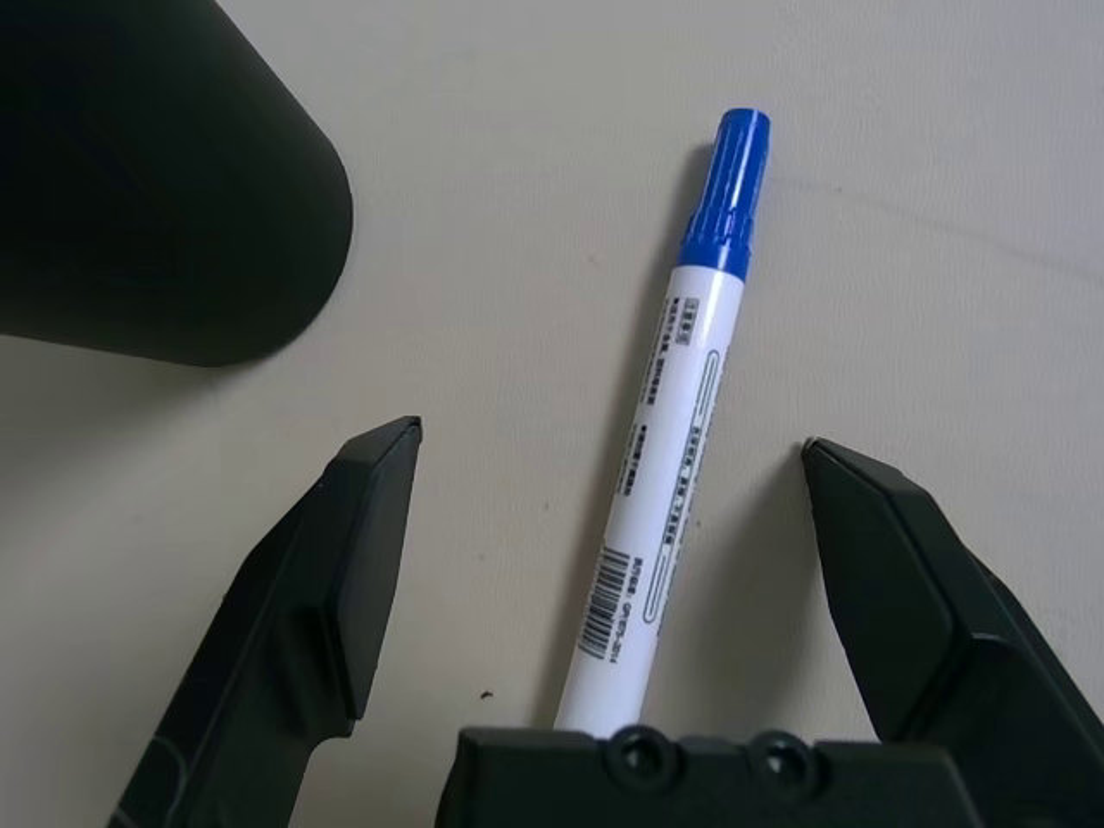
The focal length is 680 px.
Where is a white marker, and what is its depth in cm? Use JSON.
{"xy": [675, 432], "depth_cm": 12.6}
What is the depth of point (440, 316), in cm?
14.9
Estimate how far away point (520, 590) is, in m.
0.139
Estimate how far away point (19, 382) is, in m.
0.169
